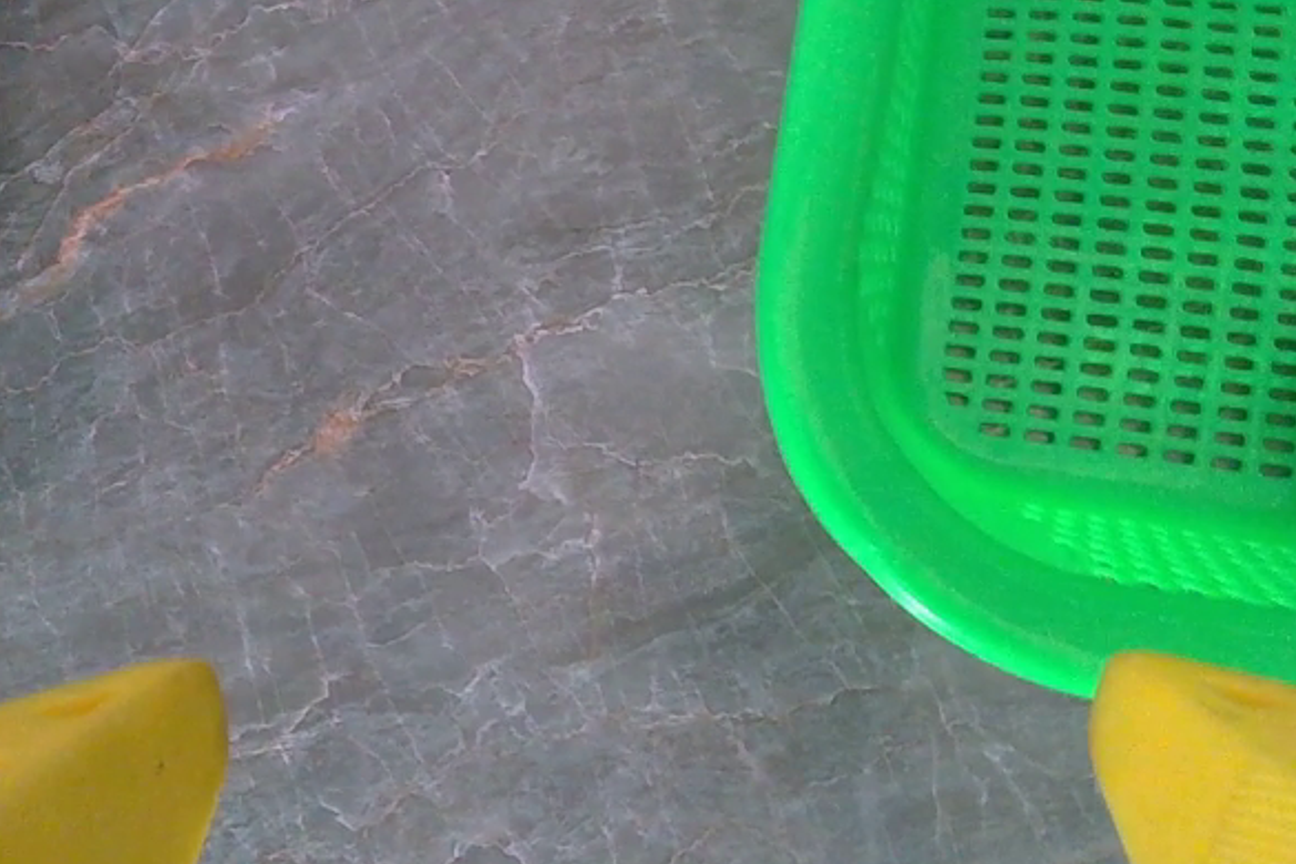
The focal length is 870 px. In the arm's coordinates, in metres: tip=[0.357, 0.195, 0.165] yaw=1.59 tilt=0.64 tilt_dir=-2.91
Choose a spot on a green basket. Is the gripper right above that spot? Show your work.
Green basket: pixel (1055, 269)
Going straight down, the gripper lands at: (741, 588)
Gap right in the image ≈ 0.088 m
Gap up in the image ≈ 0.086 m
Image right, in the arm's axes = (cos(yaw), sin(yaw)) = (cos(1.59), sin(1.59)) = (-0.019, 1.000)
Image up, in the arm's axes = (-sin(yaw), cos(yaw)) = (-1.000, -0.019)
Move = gap right × image right + gap up × image up = 0.088 × (-0.019, 1.000) + 0.086 × (-1.000, -0.019) = (-0.088, 0.086) m
New position = tip + move = (0.357, 0.195) + (-0.088, 0.086) = (0.269, 0.281) m
Distance to move = √((-0.088)² + 0.086²) = 0.123 m
Lined up (within 0.02 m)? 0.123 ≥ 0.02, so no
